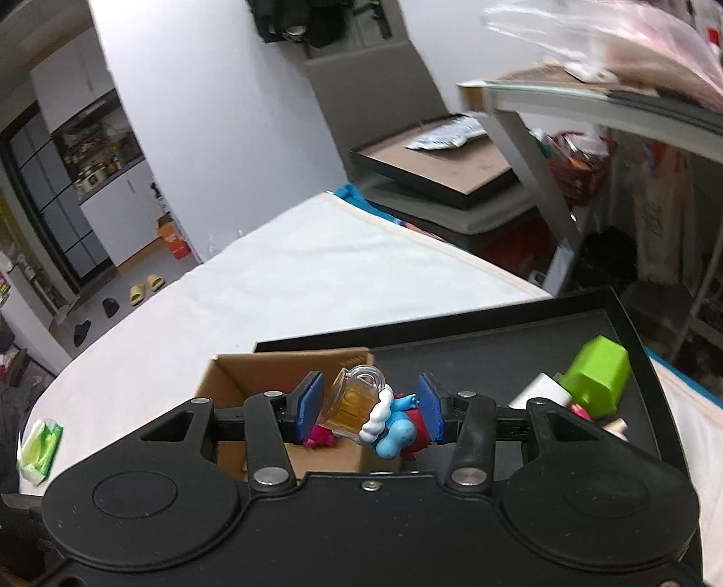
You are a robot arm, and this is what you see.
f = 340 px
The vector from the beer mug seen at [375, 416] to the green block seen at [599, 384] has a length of 18cm.
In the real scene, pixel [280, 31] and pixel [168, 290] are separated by 105cm, point to point.
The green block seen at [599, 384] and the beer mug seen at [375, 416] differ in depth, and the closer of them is the beer mug.
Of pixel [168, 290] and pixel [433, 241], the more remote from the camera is pixel [168, 290].
